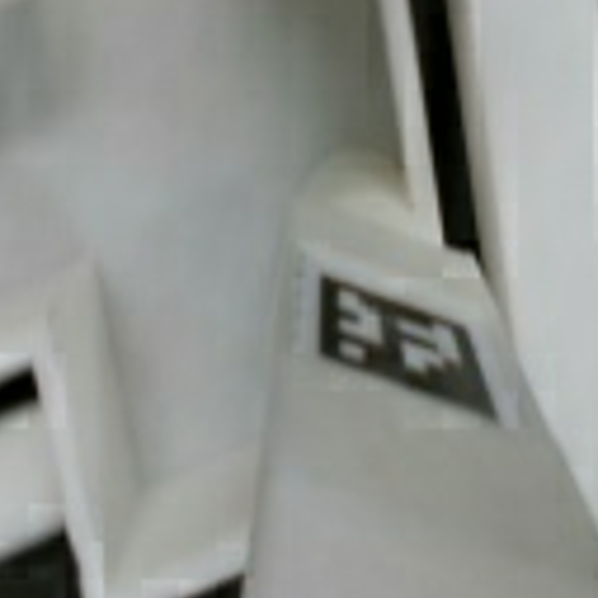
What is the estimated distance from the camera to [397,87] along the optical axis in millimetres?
121

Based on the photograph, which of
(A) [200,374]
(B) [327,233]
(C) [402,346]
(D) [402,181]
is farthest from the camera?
(A) [200,374]

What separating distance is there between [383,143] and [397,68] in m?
0.027

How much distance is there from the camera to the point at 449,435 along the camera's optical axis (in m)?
0.074

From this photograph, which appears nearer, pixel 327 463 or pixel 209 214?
pixel 327 463

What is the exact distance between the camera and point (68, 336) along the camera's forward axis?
0.138 metres

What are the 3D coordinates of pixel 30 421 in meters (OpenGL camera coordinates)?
(-0.051, -0.013, -0.145)

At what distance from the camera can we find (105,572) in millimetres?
139

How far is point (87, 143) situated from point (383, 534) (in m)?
0.107

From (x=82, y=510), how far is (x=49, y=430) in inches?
0.55

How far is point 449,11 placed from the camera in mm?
142

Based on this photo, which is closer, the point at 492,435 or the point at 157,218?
the point at 492,435

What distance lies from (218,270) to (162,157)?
17mm

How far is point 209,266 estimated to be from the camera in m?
0.154

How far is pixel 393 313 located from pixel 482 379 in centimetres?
1.4

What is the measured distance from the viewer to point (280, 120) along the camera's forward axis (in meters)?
0.148

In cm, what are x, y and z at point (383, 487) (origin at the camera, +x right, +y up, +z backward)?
(0.7, -0.9, -6.3)

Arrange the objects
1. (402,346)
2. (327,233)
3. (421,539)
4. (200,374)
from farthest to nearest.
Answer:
(200,374) > (327,233) > (402,346) > (421,539)

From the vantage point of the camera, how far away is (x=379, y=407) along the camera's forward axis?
7.5 centimetres

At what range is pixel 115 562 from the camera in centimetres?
14.3

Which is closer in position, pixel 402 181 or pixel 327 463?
pixel 327 463

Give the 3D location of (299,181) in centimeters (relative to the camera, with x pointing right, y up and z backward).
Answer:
(0.0, 1.3, -15.0)

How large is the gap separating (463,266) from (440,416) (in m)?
0.044
